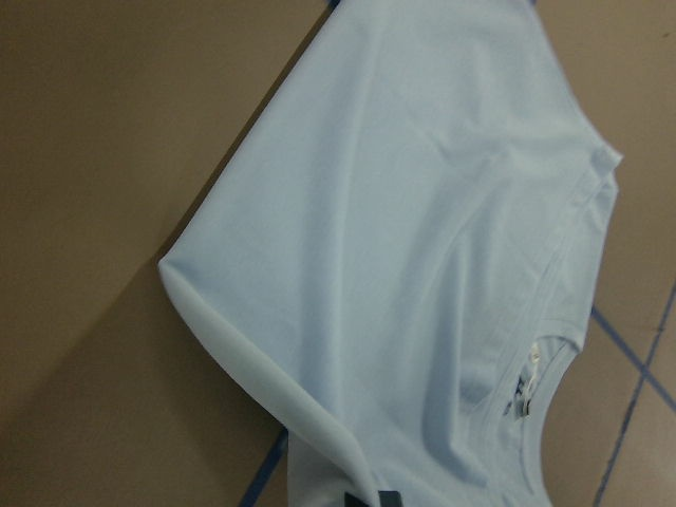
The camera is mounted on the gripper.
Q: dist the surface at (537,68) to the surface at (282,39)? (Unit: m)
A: 0.260 metres.
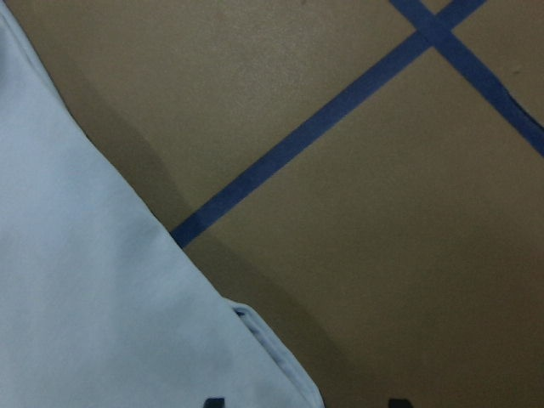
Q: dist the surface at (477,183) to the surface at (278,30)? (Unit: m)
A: 0.115 metres.
